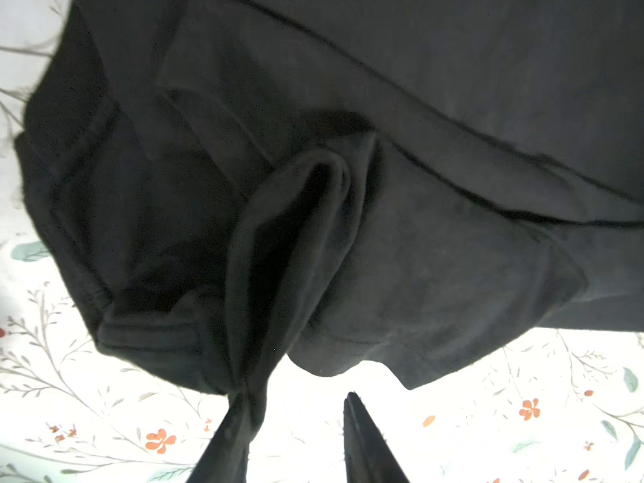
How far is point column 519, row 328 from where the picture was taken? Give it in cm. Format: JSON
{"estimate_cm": 13.4}
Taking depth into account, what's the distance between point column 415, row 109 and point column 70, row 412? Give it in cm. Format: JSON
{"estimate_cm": 21.7}
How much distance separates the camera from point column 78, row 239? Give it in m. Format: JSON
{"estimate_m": 0.116}
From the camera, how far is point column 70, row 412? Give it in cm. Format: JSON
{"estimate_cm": 13.9}
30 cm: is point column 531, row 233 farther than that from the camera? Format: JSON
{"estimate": false}
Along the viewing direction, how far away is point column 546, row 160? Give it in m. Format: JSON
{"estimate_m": 0.153}
